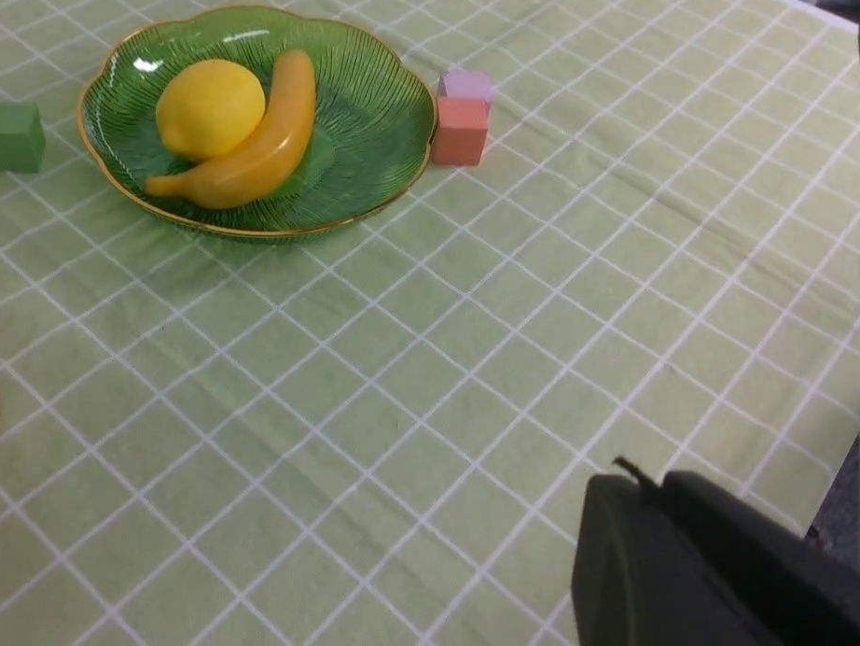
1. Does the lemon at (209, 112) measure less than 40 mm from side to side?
No
